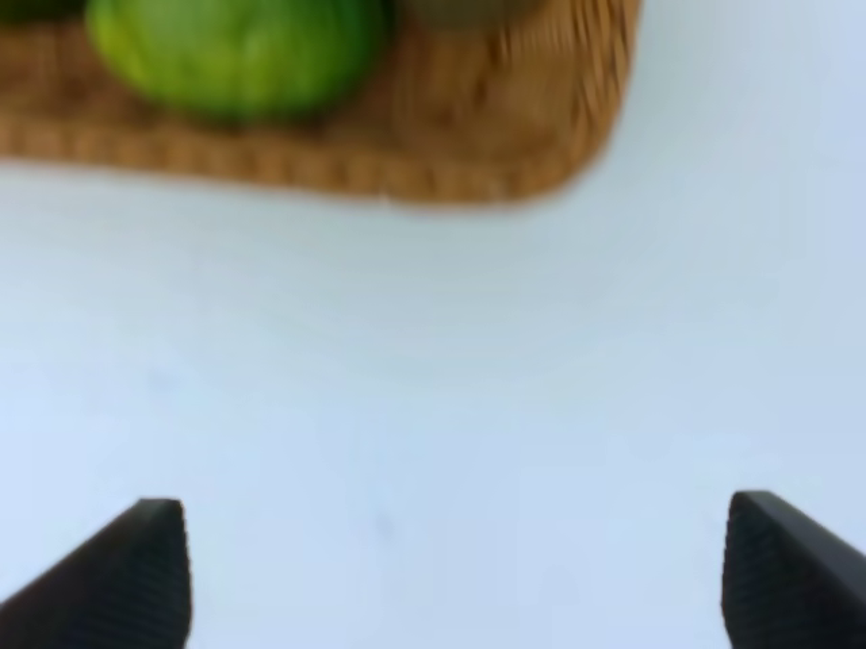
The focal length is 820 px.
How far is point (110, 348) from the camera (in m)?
0.315
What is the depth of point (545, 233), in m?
0.325
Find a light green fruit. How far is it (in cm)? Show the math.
Pixel: (238, 54)
Edges: (102, 60), (372, 60)
Size in pixels = 372 − 102 = 270 px
Actual size ≈ 8.4 cm
Distance from the camera = focal length × actual size ÷ size in pixels = 820 × 8.4 ÷ 270 = 25.5 cm
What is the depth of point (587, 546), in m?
0.343
